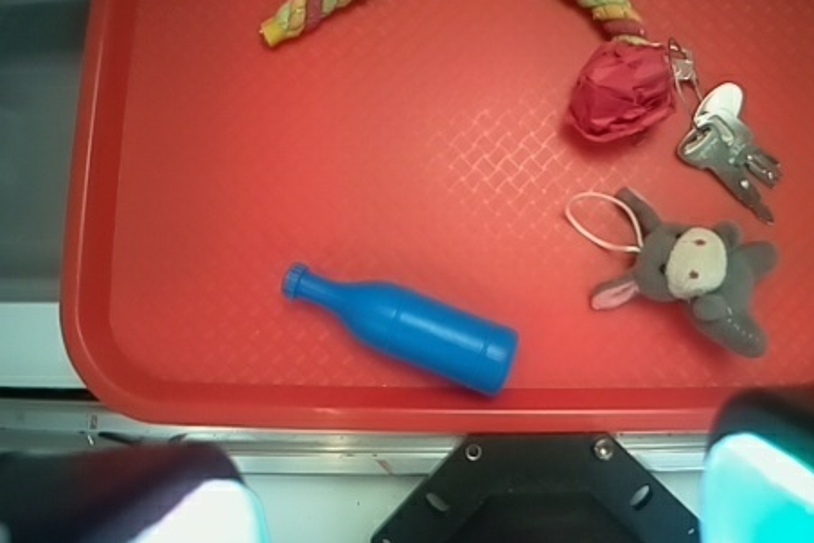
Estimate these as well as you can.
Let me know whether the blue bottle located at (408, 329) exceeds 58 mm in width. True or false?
false
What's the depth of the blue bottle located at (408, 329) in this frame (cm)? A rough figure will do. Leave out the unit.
26
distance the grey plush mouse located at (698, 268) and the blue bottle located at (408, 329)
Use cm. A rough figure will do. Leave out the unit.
13
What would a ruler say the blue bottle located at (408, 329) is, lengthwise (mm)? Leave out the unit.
112
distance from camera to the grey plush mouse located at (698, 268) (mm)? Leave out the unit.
258
